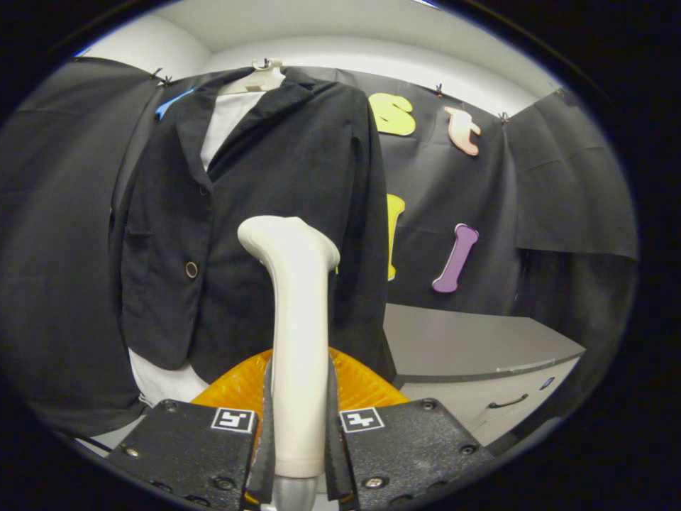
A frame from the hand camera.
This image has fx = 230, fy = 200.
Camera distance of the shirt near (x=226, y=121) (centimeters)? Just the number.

26.6

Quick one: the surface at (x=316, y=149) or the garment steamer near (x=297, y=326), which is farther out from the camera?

surface at (x=316, y=149)

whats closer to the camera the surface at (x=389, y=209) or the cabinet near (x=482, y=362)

cabinet near (x=482, y=362)

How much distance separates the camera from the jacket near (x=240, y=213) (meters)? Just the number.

0.258

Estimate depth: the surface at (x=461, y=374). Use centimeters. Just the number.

22.2

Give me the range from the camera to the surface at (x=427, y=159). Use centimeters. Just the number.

74.0

